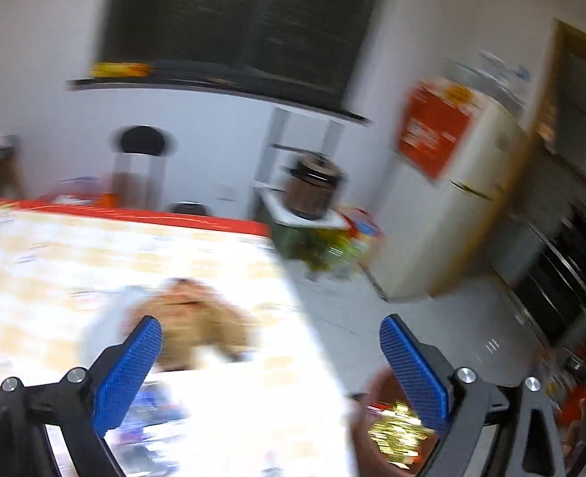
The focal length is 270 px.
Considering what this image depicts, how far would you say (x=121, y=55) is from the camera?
0.89 meters

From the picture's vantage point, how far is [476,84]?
1037 mm

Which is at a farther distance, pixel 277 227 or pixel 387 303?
pixel 387 303

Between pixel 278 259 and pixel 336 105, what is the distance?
972 millimetres

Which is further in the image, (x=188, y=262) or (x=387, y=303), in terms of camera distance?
(x=387, y=303)

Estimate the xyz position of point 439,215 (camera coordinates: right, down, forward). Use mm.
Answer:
(777, -124, 1300)

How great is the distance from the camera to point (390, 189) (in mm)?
1645

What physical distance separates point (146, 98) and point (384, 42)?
1.28 m

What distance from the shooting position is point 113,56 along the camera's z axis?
2.854ft

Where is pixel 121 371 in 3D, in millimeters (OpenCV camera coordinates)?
(-56, 44, 69)

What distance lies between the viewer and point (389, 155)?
1.71 meters

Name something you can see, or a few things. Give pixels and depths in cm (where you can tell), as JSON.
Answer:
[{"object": "blue wrapper", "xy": [152, 411], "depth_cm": 24.5}, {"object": "gold foil", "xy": [398, 436]}, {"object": "table", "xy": [27, 278]}]

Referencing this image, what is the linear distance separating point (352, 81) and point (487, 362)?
6.867 feet

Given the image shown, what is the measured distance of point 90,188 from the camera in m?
1.08

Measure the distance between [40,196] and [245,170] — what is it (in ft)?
3.92

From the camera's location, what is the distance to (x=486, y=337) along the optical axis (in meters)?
1.67

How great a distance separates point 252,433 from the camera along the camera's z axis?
0.877 ft
